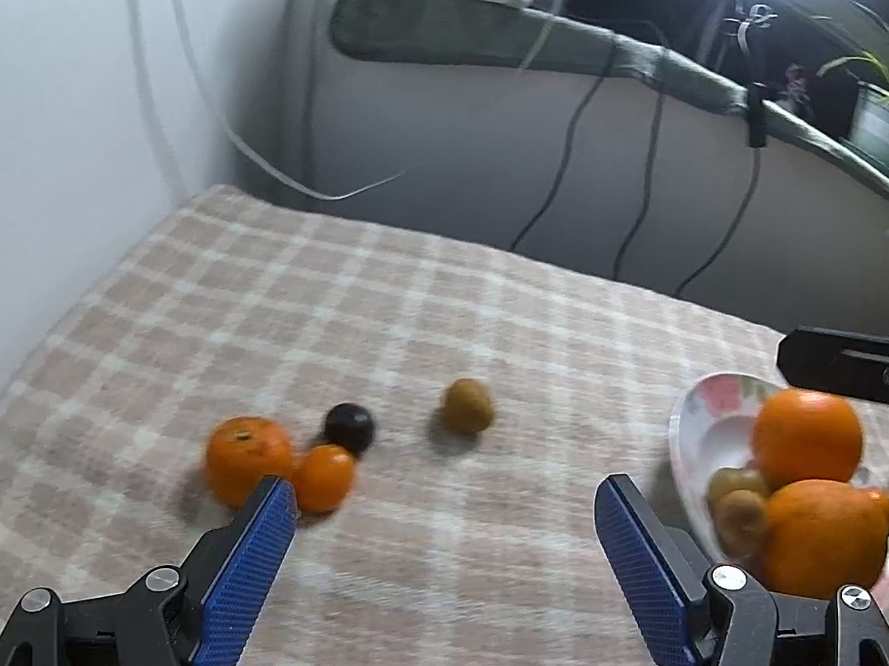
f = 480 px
Which direction, right or left, is a sideways-moving arm going if it passes over the brownish-green fruit near [467, 406] before the smaller orange near [323, 476]? Left.
If you trim the photo inward from its left edge, which gets cut off first, the brownish-green fruit near [467, 406] or the large orange near [247, 459]? The large orange.
